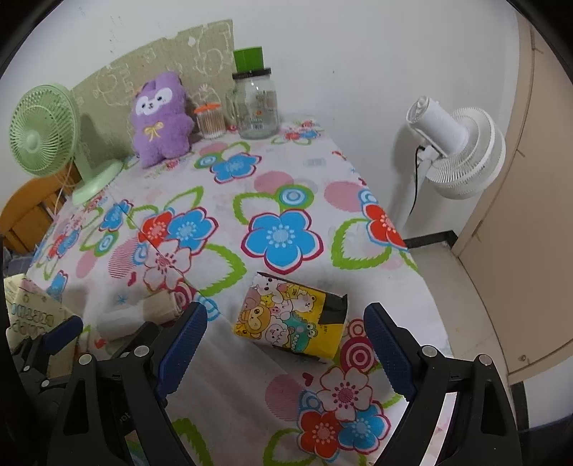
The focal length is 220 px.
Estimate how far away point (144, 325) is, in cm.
12.4
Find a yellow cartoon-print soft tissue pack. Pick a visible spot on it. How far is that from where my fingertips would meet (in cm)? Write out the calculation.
Where the fingertips would meet: at (286, 306), depth ≈ 12.9 cm
Yellow cartoon-print soft tissue pack: at (290, 317), depth ≈ 14.3 cm
Forward = object depth − fingertip depth = 14.3 − 12.9 = 1.4 cm
Right of the fingertips ≈ 0.3 cm
Down from the fingertips ≈ 1.2 cm
Straight-line distance = √(forward² + right² + down²) = √(1.4² + 0.3² + 1.2²) = 1.9 cm
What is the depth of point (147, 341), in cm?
11.5
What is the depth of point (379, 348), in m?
0.09
